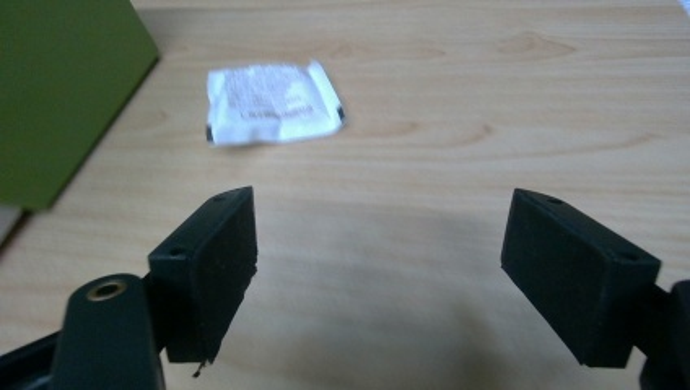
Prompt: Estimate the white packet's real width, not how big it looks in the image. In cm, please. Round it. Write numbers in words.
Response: Six centimetres.

